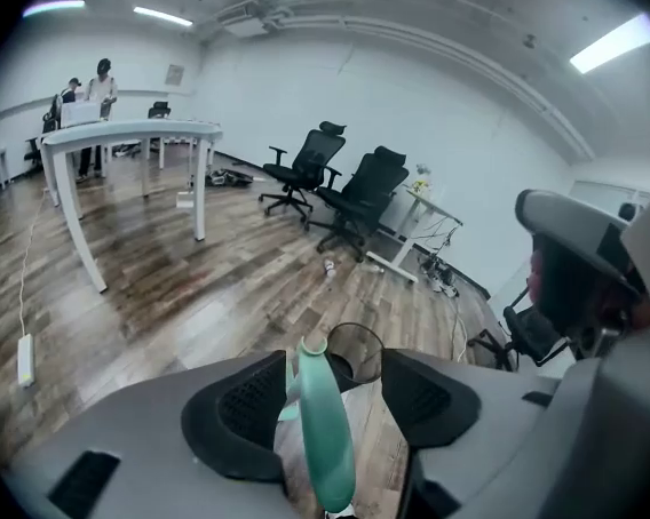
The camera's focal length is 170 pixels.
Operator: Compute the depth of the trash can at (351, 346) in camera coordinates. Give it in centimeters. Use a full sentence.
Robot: Seen from the camera, the trash can at (351, 346) lies at a depth of 79.4 centimeters.
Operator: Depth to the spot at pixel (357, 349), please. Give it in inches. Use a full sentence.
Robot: Seen from the camera, the spot at pixel (357, 349) lies at a depth of 30.4 inches.
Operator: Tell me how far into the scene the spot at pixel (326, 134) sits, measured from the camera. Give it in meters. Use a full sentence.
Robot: The spot at pixel (326, 134) lies at roughly 1.821 meters from the camera.
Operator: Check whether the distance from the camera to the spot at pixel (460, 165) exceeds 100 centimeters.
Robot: yes
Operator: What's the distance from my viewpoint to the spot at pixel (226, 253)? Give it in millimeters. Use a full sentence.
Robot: Looking through the camera, the spot at pixel (226, 253) is about 1111 millimeters away.
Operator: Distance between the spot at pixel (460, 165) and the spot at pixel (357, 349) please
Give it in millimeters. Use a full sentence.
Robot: The Euclidean distance from the spot at pixel (460, 165) to the spot at pixel (357, 349) measures 2743 millimeters.
